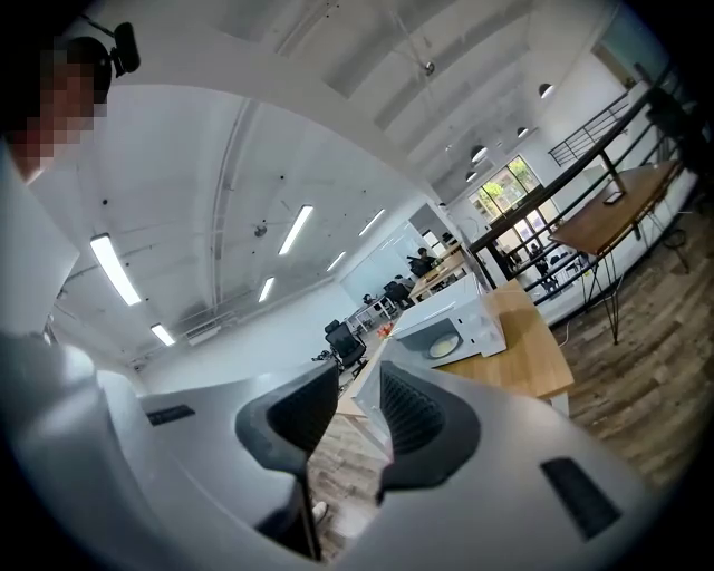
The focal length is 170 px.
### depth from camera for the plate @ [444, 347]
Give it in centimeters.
about 70.1 centimeters

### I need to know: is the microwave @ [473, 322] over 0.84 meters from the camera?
no

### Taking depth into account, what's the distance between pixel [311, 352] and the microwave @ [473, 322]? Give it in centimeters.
about 557.7 centimeters

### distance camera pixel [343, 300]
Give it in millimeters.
about 6664 millimeters

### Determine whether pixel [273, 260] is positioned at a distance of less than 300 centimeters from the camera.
no

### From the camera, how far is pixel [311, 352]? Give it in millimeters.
about 5250 millimeters

